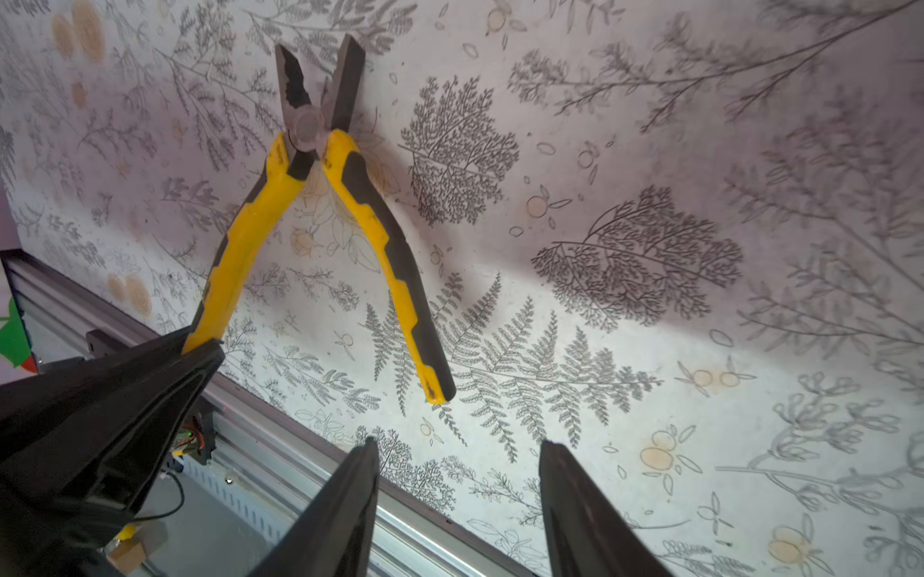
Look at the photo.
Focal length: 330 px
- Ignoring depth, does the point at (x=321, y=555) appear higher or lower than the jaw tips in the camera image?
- In the camera image, the point at (x=321, y=555) appears lower than the jaw tips.
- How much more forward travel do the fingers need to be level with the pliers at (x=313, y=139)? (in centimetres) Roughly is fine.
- It's 10 cm.
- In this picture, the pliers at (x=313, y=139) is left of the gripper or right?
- My answer: left.
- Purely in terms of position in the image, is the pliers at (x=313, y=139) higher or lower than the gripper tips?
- In the image, the pliers at (x=313, y=139) appears higher than the gripper tips.
